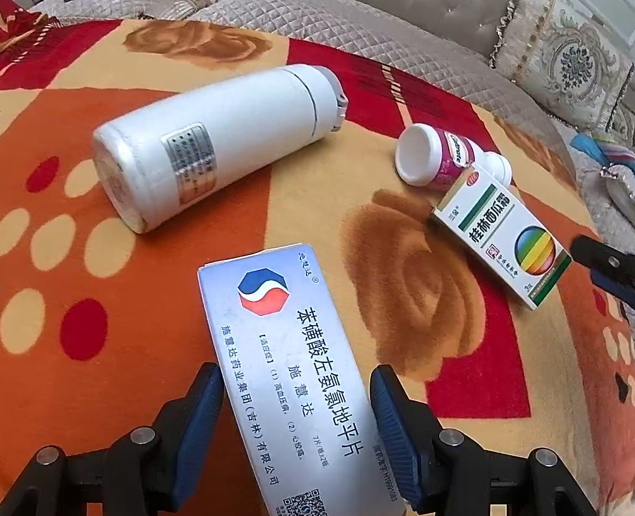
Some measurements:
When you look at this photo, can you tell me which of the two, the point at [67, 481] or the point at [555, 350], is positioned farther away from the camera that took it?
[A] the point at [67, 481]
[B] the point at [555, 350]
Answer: B
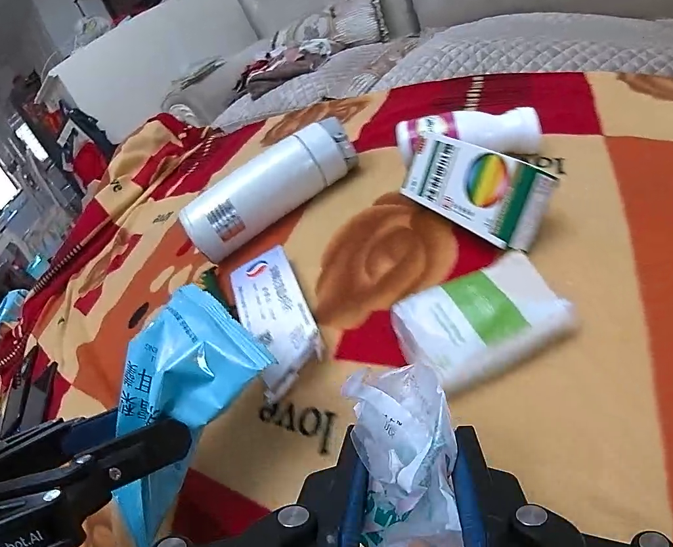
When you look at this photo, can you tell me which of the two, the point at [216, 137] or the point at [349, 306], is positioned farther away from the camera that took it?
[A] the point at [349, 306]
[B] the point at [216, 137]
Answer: B
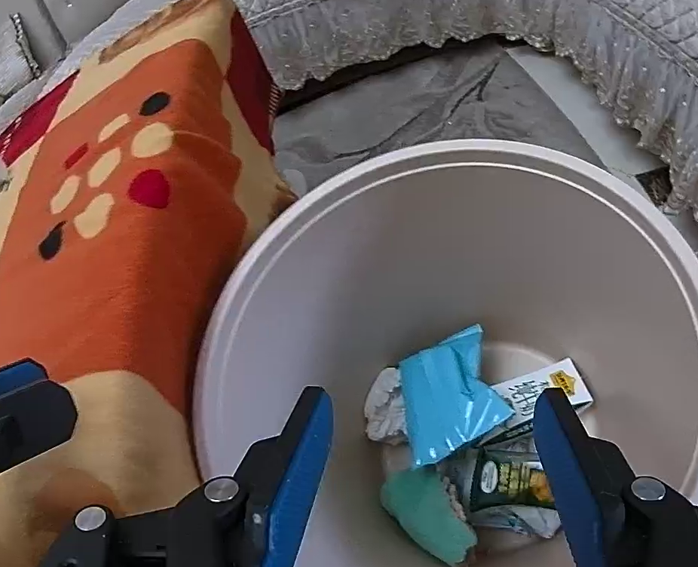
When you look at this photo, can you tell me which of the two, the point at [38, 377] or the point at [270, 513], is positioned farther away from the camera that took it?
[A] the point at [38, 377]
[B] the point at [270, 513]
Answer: A
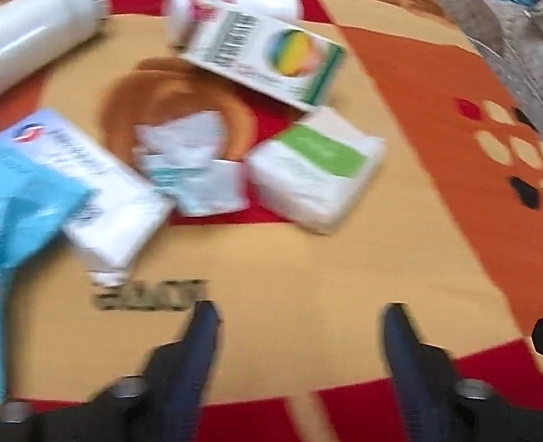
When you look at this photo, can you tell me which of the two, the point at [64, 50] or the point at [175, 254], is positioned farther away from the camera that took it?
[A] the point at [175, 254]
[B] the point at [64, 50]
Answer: B
